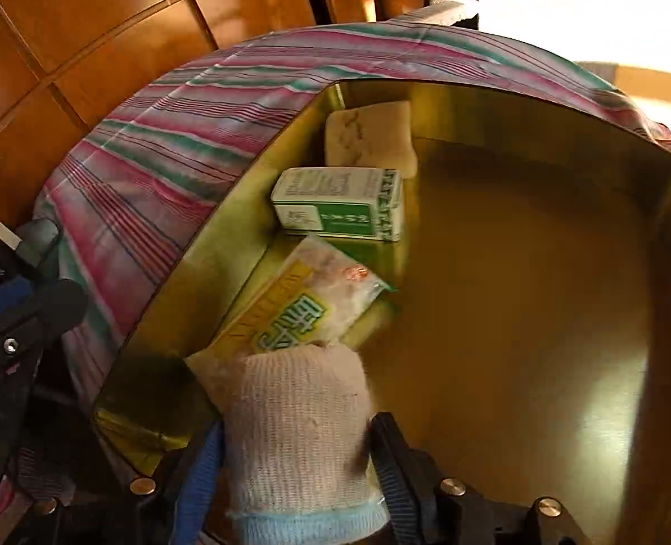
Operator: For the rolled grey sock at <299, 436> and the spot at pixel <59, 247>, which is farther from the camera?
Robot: The spot at pixel <59, 247>.
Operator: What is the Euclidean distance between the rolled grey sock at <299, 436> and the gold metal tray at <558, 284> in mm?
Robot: Approx. 159mm.
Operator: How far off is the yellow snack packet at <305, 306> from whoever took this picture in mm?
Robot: Approx. 152mm.
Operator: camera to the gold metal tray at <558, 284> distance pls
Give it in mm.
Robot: Approx. 164mm.
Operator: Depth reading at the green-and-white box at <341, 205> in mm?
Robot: Approx. 185mm.
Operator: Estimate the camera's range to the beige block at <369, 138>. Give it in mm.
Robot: Approx. 216mm.
